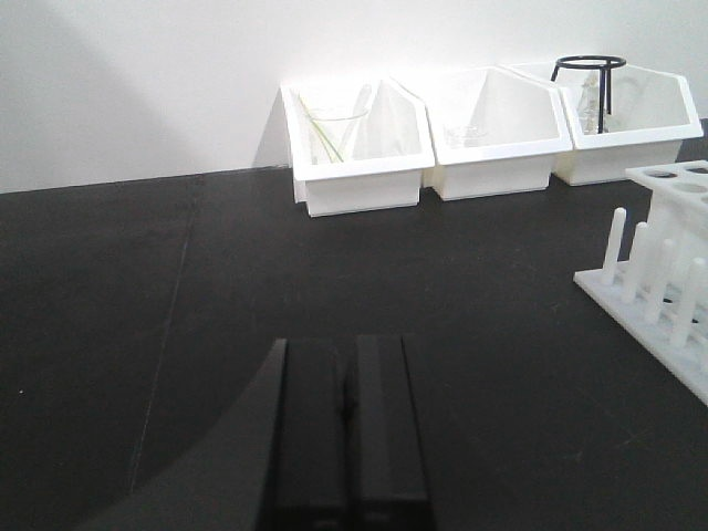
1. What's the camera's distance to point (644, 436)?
32.2 cm
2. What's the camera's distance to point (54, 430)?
35.8 cm
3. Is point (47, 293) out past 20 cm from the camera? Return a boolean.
True
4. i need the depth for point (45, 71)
72.1 cm
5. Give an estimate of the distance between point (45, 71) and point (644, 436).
76.8 cm
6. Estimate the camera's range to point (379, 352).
10.4 cm
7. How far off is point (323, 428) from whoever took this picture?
8.4 cm
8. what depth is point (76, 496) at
31.1 cm
